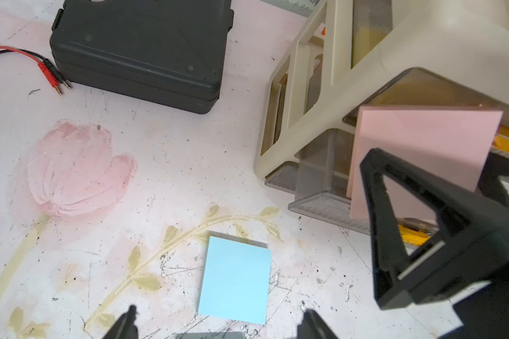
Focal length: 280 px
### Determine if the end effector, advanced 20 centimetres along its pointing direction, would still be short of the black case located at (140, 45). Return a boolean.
true

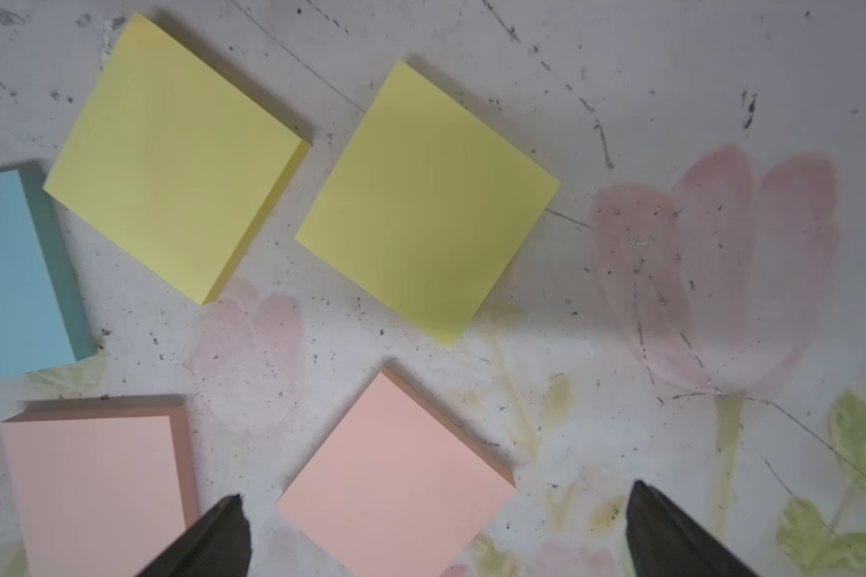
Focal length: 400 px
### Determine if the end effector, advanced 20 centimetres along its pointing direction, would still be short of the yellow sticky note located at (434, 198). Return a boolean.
false

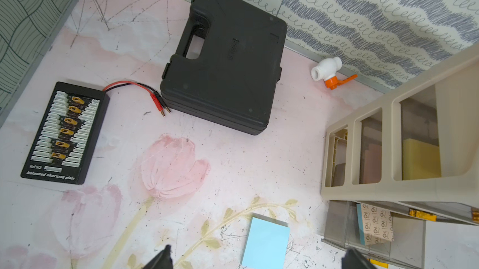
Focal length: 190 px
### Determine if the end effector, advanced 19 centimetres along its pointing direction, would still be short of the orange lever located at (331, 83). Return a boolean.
true

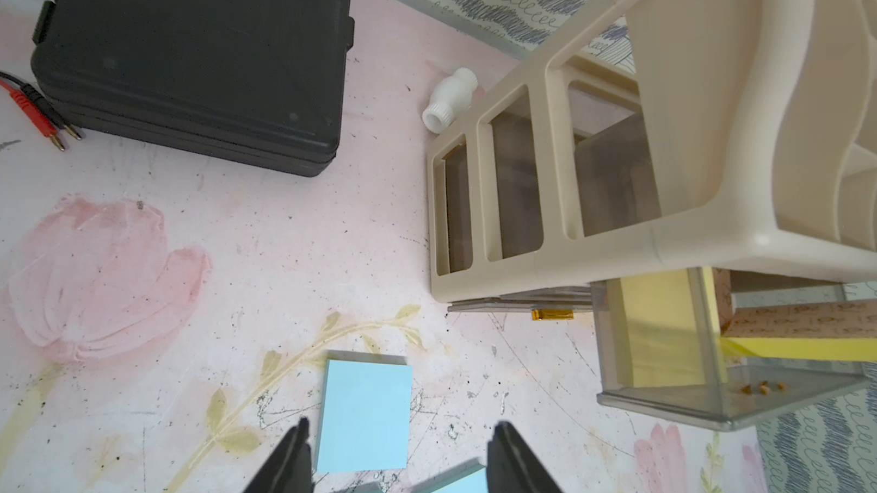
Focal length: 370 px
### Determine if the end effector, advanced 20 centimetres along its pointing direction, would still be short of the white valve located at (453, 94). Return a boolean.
true

